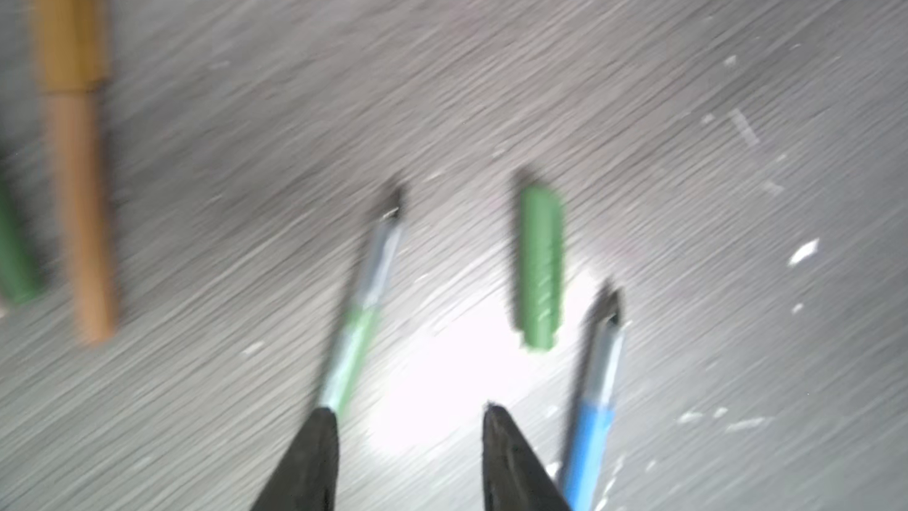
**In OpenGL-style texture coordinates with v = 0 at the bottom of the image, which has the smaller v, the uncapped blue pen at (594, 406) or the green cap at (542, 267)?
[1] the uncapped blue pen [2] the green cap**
[1] the uncapped blue pen

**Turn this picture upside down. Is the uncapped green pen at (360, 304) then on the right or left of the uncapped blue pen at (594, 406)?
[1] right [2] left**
[1] right

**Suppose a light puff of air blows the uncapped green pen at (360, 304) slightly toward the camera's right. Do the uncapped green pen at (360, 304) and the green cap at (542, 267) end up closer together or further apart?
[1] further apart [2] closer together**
[2] closer together

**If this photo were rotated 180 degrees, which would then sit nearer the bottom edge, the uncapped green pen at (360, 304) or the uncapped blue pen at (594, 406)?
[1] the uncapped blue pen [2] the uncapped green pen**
[2] the uncapped green pen

